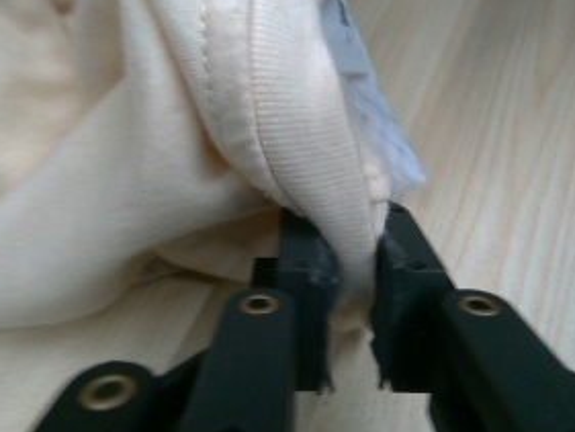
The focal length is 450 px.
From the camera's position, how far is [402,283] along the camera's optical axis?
73 mm

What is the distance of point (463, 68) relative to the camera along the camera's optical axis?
0.541 ft

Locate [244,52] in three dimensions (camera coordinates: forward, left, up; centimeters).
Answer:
(6.8, 0.7, 2.5)

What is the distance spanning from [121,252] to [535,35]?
0.179 metres

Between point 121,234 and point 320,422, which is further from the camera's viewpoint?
point 320,422

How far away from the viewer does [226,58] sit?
0.068m

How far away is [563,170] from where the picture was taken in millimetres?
146

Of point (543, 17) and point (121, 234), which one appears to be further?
point (543, 17)

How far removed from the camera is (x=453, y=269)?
12.8 cm

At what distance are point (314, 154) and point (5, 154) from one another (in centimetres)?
8.6

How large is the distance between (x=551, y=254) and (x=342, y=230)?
0.288ft

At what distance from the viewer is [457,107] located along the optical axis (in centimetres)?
15.6

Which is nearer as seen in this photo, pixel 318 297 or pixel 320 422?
pixel 318 297

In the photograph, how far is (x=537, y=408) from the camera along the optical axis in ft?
0.158

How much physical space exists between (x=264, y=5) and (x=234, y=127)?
2.0 cm

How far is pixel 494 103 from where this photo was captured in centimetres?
15.8

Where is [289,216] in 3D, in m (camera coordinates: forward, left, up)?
(0.087, 0.000, 0.000)

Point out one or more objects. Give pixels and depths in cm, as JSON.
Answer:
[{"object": "cream garment", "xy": [105, 136], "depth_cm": 8.5}]
